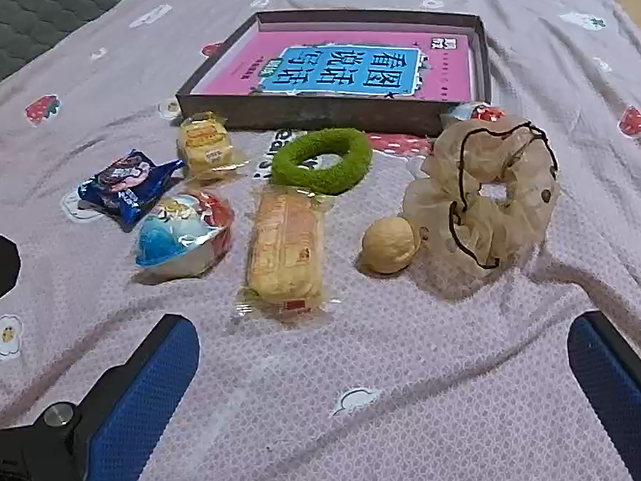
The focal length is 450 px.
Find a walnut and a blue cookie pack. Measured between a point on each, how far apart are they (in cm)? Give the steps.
Walnut: pixel (390, 244), depth ≈ 25.3 cm
Blue cookie pack: pixel (129, 187), depth ≈ 30.2 cm
Difference across the image ≈ 20.2 cm
Depth difference = 30.2 − 25.3 = 4.9 cm
Straight-line distance = √(difference across the image² + depth difference²) = √(20.2² + 4.9²) = 20.8 cm
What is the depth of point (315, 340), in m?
0.223
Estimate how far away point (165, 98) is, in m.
0.451
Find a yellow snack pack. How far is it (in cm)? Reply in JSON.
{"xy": [204, 146], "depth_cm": 34.3}
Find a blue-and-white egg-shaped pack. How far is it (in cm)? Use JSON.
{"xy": [183, 233], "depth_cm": 24.3}
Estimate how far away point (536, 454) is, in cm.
17.8
